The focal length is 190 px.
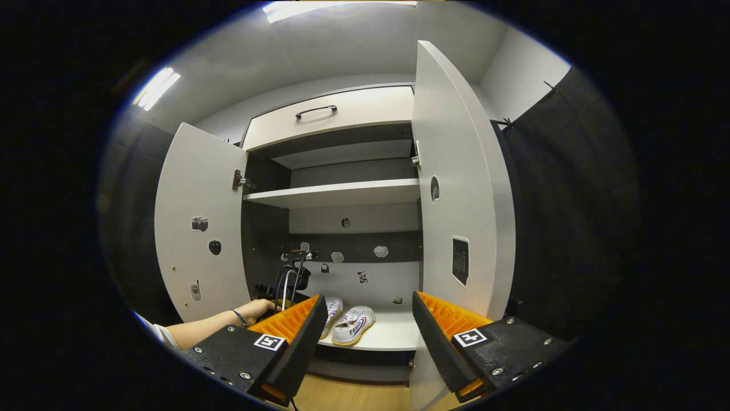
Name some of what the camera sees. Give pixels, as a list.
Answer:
- forearm [211,326]

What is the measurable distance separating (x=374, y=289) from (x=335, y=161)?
579mm

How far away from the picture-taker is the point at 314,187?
443 millimetres

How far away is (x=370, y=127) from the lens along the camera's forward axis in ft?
1.455

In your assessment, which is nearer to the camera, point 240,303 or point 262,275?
point 240,303

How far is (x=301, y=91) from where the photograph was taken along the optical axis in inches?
71.18

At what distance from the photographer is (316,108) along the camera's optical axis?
438 millimetres

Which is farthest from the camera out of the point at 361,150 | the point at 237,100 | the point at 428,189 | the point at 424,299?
the point at 237,100

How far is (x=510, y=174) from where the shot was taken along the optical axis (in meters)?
0.776

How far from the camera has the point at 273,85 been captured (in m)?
1.677

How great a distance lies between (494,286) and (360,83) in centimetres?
260.8

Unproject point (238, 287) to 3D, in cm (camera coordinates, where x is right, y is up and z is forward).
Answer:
(-36.6, -25.3, 37.9)

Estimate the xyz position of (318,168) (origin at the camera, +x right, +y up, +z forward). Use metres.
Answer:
(-0.199, 0.195, 0.726)

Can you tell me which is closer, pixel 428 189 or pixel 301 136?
pixel 428 189

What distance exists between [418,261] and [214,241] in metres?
0.656

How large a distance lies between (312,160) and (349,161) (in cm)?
14.7

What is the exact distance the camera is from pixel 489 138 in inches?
3.88

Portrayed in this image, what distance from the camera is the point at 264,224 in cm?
55.8
